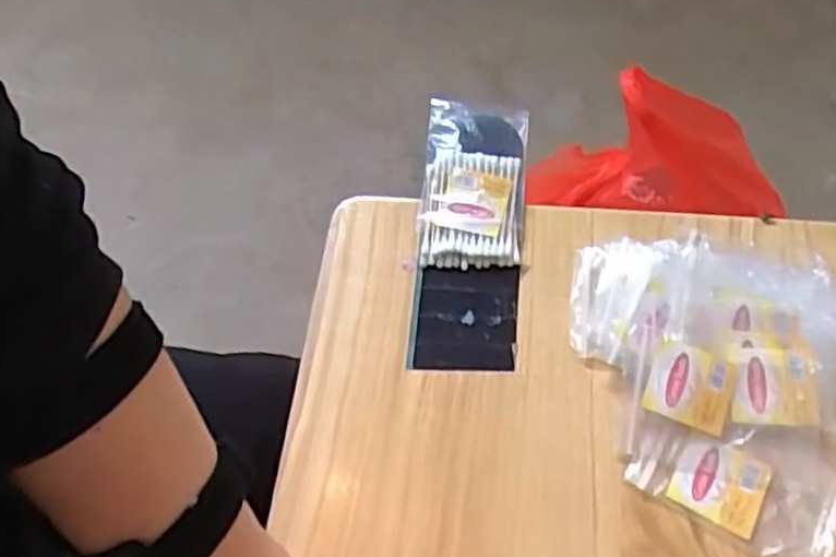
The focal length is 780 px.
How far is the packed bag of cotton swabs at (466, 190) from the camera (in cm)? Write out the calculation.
Edge pixels: (476, 106), (467, 268)
Actual size ≈ 10.1 cm
Size in pixels = √((476 - 467)² + (268 - 106)²) = 162 px
Depth = focal length · actual size / size in pixels = 780 · 10.1 / 162 = 48.6 cm
